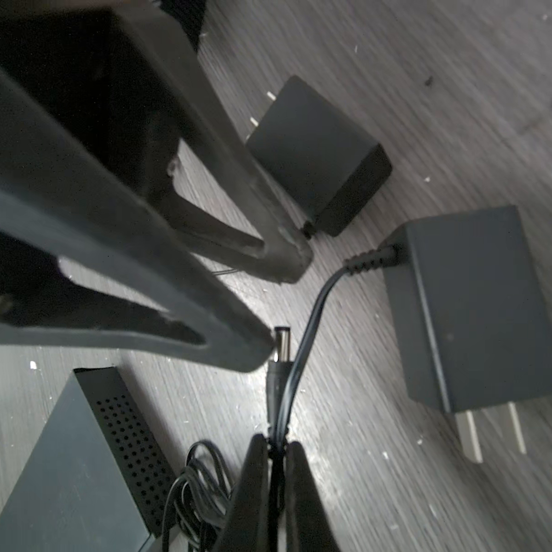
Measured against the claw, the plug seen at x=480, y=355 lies right.
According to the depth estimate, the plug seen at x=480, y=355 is 8.4 centimeters from the camera.
